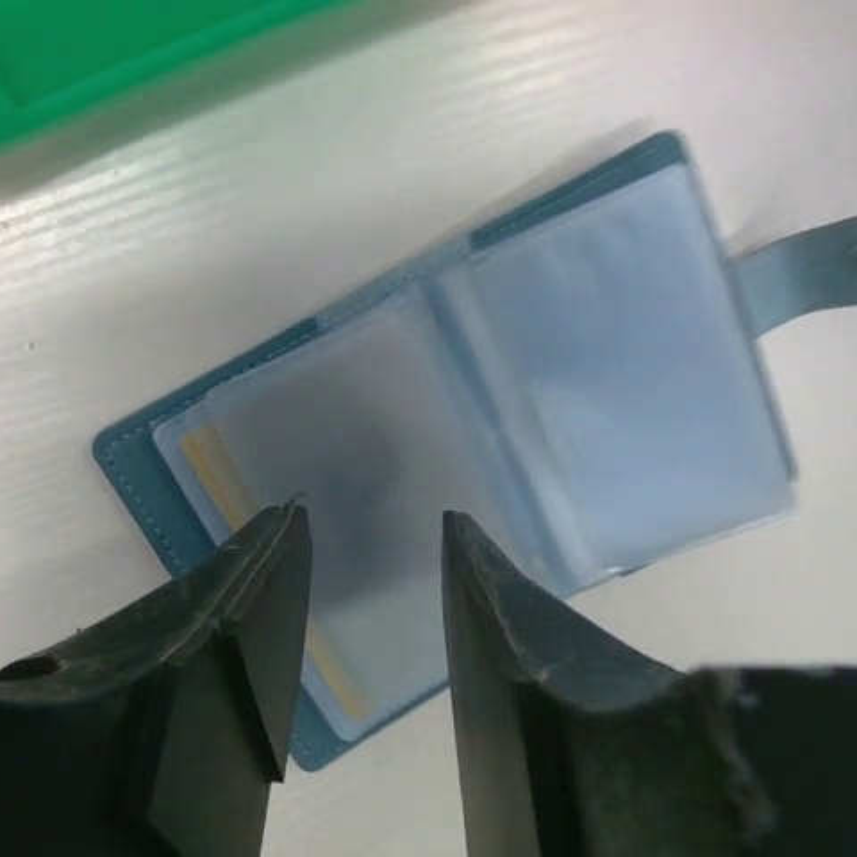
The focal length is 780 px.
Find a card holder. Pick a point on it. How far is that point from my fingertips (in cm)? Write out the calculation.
Where the fingertips would meet: at (371, 523), depth ≈ 14.9 cm
Card holder: at (525, 388), depth ≈ 19.2 cm
Ahead = object depth - fingertip depth = 19.2 - 14.9 = 4.3 cm
Right of the fingertips ≈ 3.7 cm
Down from the fingertips ≈ -2.9 cm
Total distance = sqrt(ahead^2 + right^2 + down^2) = sqrt(4.3^2 + 3.7^2 + (-2.9)^2) = 6.4 cm
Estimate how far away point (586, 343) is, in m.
0.19
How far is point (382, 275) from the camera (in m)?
0.18
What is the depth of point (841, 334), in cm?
23.1
